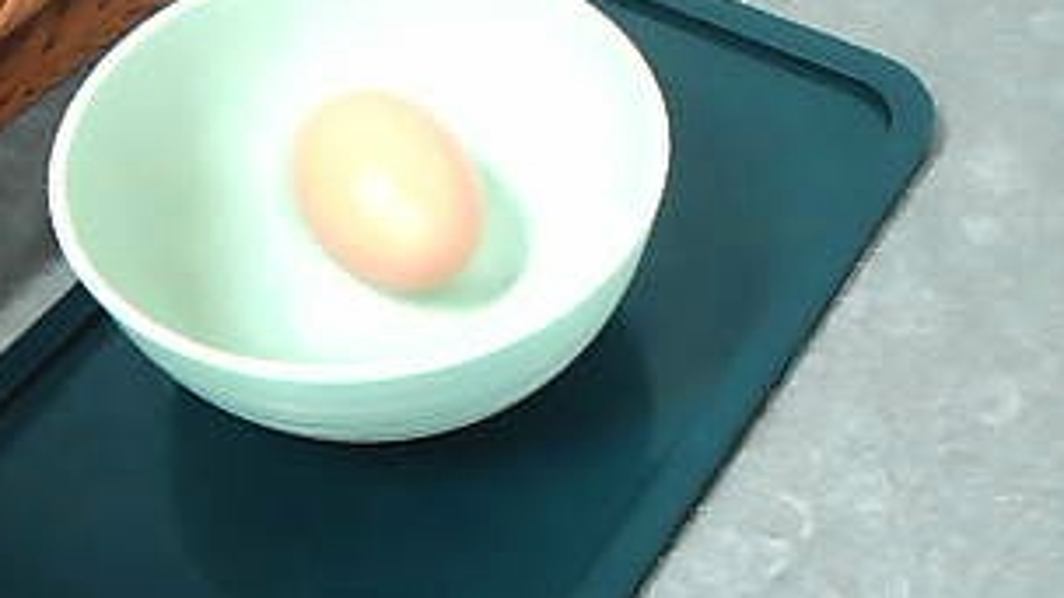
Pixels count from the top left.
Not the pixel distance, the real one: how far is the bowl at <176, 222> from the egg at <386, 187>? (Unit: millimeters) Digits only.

51

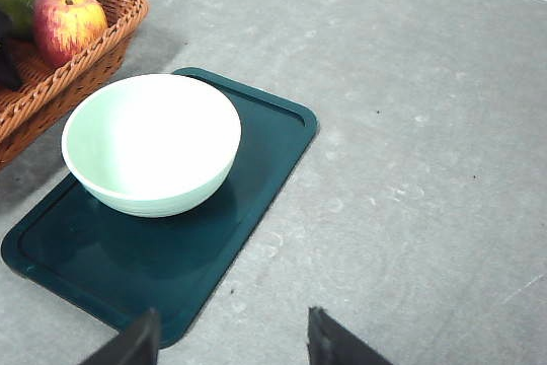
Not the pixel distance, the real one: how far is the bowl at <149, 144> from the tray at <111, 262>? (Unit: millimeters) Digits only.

109

